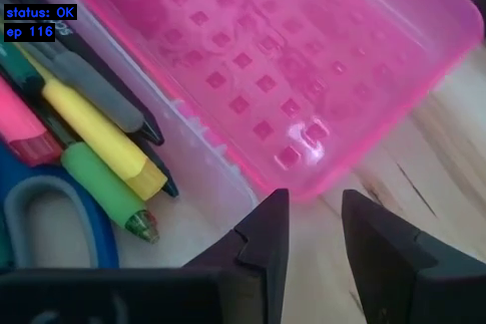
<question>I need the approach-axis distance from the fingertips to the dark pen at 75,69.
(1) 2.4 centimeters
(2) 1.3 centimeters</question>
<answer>1</answer>
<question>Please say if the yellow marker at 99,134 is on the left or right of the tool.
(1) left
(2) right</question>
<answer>1</answer>
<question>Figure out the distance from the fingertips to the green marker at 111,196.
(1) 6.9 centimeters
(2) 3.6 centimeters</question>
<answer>1</answer>
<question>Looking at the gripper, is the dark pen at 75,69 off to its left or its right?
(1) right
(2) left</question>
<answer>2</answer>
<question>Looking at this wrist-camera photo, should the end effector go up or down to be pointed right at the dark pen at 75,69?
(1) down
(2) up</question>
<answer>2</answer>
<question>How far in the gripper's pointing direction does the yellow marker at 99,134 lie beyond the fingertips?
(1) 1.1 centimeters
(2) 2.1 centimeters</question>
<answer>1</answer>
